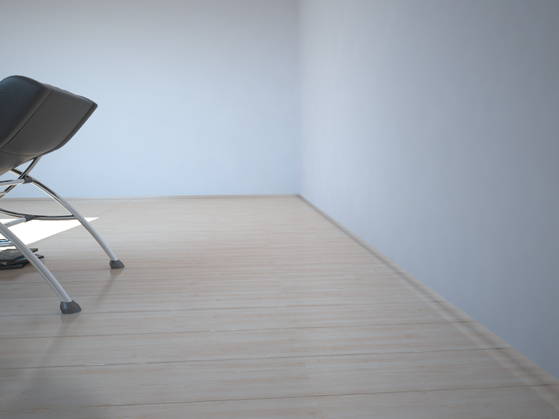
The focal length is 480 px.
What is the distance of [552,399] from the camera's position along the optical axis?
4.15 feet

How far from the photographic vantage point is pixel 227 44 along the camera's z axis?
658 cm

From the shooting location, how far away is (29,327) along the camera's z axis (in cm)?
181

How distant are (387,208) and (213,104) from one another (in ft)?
14.6

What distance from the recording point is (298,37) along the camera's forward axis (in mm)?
6635

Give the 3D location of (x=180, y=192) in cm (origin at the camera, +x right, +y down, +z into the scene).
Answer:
(-139, -23, 677)

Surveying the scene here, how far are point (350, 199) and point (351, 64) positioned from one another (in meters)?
1.00

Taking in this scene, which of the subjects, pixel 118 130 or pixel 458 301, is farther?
pixel 118 130

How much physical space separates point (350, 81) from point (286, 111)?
320 centimetres

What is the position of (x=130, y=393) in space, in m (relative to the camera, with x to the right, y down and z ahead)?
(-0.40, 0.50, 1.31)

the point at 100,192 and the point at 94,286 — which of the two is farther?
the point at 100,192

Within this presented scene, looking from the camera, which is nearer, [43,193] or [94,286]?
[94,286]

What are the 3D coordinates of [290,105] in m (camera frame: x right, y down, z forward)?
(0.16, -1.46, 6.75)

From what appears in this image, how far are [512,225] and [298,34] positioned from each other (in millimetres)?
5730

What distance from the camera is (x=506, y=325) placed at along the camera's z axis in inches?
60.4

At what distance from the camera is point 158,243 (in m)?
3.45

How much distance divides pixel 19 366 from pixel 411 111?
1930 millimetres

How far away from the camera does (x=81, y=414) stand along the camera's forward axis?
1205 mm

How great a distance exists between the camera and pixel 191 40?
6.54 meters

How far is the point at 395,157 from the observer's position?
2.60 meters

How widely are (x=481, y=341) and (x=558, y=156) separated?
2.31 ft

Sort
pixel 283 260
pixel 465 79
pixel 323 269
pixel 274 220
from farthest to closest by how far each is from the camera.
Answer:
1. pixel 274 220
2. pixel 283 260
3. pixel 323 269
4. pixel 465 79

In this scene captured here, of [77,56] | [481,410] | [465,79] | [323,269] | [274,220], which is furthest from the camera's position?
[77,56]
